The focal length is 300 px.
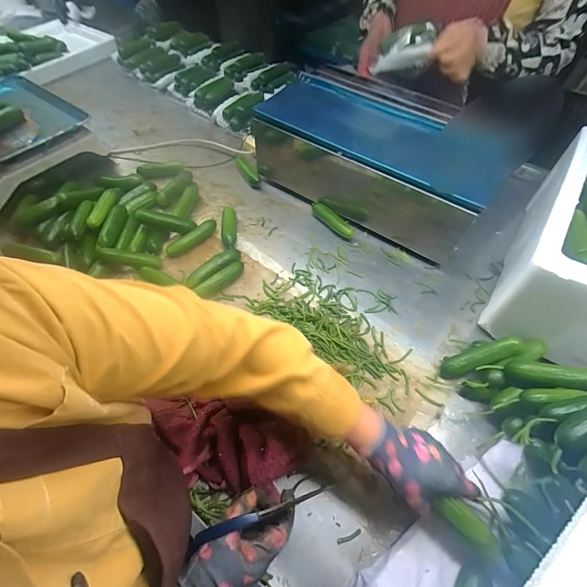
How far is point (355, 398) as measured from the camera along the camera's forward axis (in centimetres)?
34.3

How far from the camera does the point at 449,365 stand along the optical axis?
0.499 metres

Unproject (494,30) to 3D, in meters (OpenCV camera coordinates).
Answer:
(0.409, -0.537, 0.618)

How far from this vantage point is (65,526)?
0.582 feet

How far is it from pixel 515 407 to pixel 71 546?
53.0 cm

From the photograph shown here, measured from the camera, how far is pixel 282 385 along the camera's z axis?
12.52 inches

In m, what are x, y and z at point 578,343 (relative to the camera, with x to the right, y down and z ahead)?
(0.427, 0.075, 0.454)

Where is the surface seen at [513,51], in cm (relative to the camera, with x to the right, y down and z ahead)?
(46.9, -51.7, 64.5)

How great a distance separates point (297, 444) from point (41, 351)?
0.316 m

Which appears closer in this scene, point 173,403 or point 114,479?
point 114,479

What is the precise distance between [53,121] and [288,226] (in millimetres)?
637

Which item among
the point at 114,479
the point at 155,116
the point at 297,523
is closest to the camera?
the point at 114,479

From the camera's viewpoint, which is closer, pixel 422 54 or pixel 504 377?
pixel 504 377

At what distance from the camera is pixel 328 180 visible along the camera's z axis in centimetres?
80.1

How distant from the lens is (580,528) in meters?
0.175

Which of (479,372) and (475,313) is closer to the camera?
(479,372)

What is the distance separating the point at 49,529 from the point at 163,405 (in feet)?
0.912

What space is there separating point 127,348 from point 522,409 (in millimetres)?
518

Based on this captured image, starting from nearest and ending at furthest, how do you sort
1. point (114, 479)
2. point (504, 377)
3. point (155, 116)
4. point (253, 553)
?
point (114, 479) → point (253, 553) → point (504, 377) → point (155, 116)

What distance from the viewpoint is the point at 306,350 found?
341mm

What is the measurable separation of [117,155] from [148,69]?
40.3 centimetres

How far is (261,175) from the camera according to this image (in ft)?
2.533

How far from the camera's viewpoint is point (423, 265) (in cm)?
64.3
